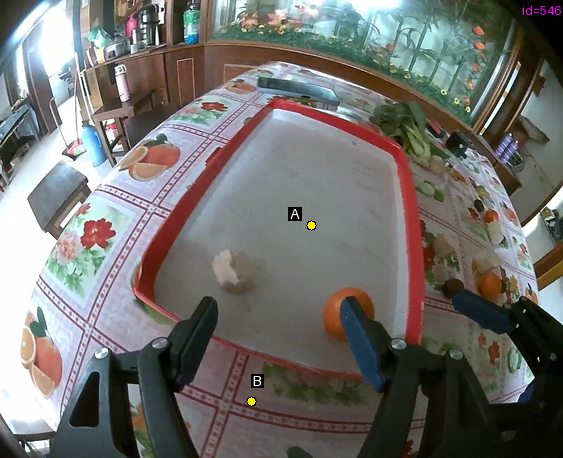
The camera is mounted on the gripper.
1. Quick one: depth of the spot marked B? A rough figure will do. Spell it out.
One hundred fourteen millimetres.
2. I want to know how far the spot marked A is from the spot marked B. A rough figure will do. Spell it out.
One hundred forty-eight millimetres.
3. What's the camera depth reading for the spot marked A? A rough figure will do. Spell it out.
One hundred eighty-nine millimetres.
